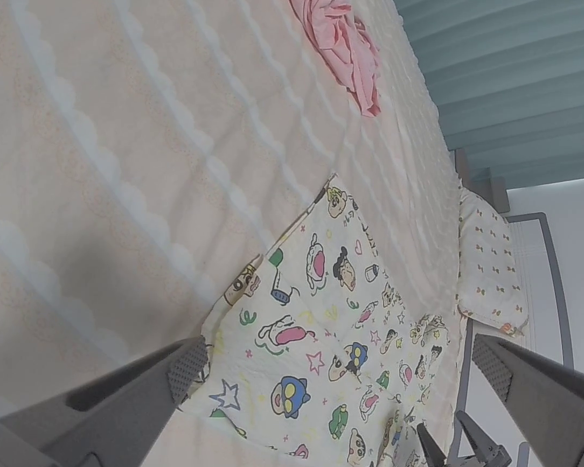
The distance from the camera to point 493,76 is 104.5 cm.
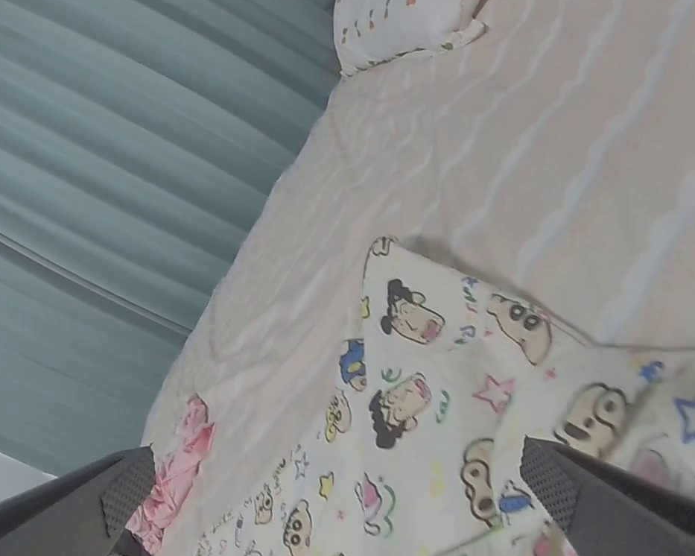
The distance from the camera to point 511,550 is 16.2 cm.
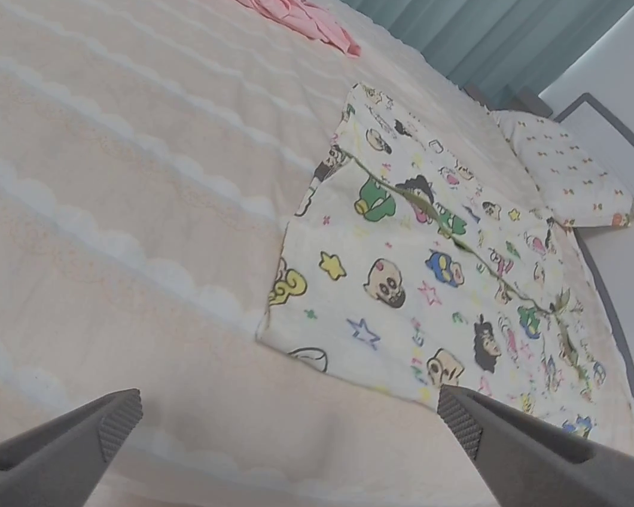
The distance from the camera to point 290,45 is 41.0 cm.
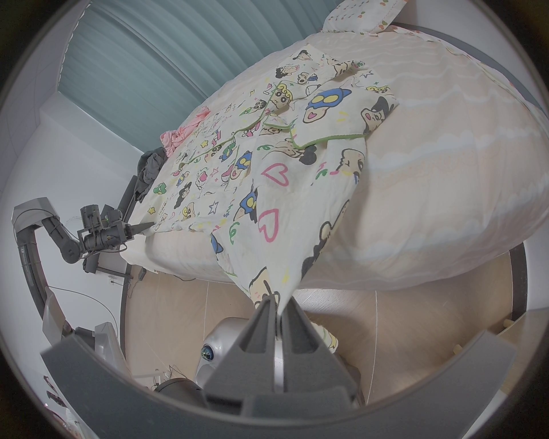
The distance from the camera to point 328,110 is 11.6 cm.
